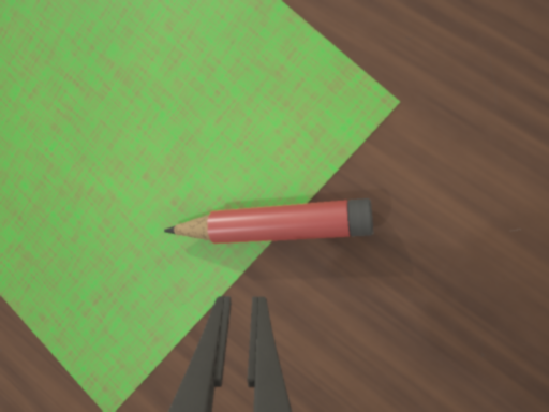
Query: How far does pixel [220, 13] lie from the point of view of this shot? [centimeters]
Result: 17.7 centimeters.
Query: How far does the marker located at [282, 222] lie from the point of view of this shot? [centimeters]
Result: 16.2 centimeters.
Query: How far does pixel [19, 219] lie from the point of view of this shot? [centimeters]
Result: 21.9 centimeters.
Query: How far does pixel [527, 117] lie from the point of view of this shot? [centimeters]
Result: 15.0 centimeters.
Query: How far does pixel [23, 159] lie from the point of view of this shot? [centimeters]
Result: 21.5 centimeters.
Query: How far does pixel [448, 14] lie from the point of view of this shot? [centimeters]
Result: 15.4 centimeters.
